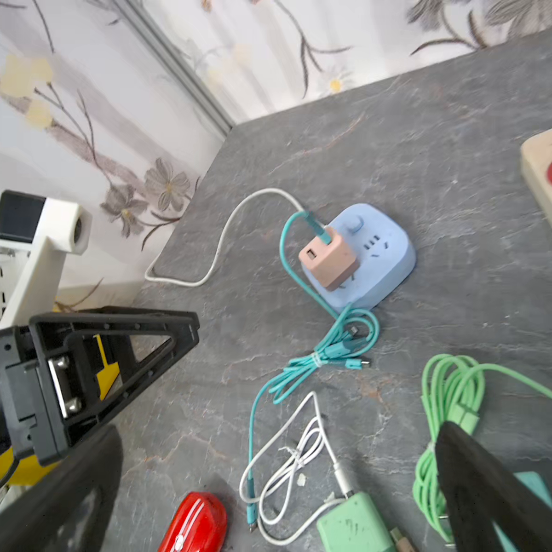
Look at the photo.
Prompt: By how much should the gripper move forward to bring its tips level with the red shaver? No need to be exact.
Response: 9 cm

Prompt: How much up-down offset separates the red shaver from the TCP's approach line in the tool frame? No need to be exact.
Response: down by 22 cm

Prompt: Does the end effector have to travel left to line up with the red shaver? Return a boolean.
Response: true

